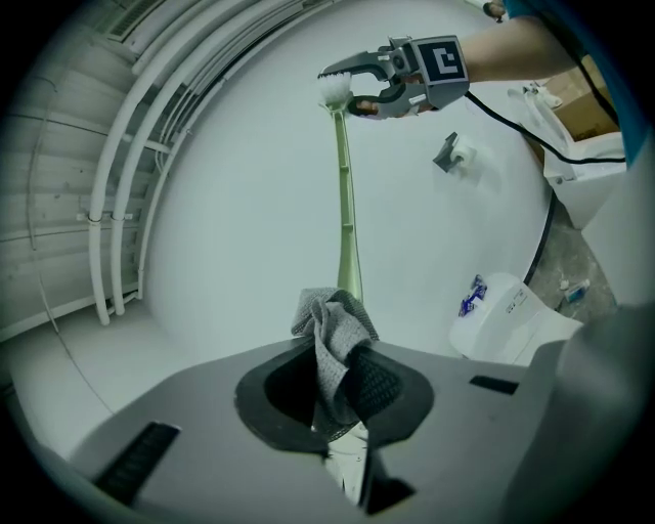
* **pixel (x=389, y=187) depth from viewpoint:** 65 centimetres
* **real distance pixel (x=213, y=260) to pixel (x=374, y=190):** 96 centimetres
* **pixel (x=374, y=190) camera depth:** 66 centimetres
* **pixel (x=413, y=216) camera range:** 66 centimetres
* **camera depth of pixel (x=213, y=260):** 81 centimetres
* **deeper object, pixel (x=264, y=142) vs pixel (x=242, y=303):** pixel (x=242, y=303)
* **distance camera to pixel (x=356, y=198):** 67 centimetres
